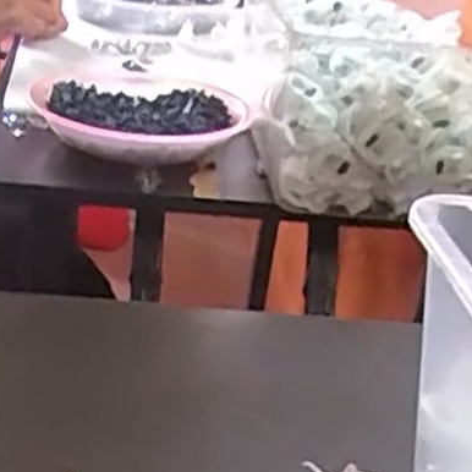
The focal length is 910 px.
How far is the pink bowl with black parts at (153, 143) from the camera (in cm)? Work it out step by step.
Endpoints: (29, 102), (251, 120)
Actual size ≈ 18.5 cm
Apparent size = √((251 − 29)² + (120 − 102)²) = 223 px
Distance = focal length × actual size ÷ apparent size = 910 × 18.5 ÷ 223 = 75.5 cm
